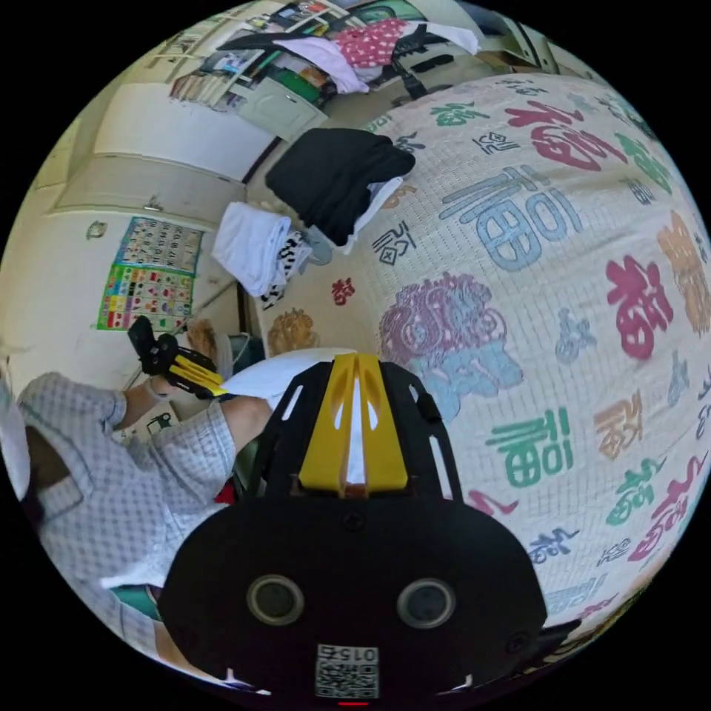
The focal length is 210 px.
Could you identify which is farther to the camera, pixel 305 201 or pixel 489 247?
pixel 305 201

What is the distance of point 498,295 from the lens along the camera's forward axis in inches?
7.12

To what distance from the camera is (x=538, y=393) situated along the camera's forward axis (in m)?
0.159

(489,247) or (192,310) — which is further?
(192,310)

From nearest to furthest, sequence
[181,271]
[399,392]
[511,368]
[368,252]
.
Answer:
[399,392], [511,368], [368,252], [181,271]

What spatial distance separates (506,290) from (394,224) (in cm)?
16.7

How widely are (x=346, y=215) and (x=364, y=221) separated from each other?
0.101ft

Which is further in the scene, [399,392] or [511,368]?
[511,368]

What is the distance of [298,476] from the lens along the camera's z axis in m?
0.060

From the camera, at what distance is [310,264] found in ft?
1.144

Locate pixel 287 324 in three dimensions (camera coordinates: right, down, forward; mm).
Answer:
(-134, -70, 388)

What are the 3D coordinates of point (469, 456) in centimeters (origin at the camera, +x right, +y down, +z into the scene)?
(12.8, 11.0, 20.1)

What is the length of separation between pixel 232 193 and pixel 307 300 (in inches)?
86.56

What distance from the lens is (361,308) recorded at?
286 mm

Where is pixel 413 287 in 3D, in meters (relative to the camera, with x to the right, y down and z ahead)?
(0.069, -0.087, 0.238)

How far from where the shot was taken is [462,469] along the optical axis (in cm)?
20.6

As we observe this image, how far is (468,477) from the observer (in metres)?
0.199

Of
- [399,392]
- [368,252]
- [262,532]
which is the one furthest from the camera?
[368,252]

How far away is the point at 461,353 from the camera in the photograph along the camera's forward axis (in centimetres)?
20.9

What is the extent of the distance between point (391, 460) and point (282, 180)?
0.383 metres

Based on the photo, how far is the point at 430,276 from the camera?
224 mm

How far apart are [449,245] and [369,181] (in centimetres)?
13.6

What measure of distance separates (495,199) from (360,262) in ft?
0.656
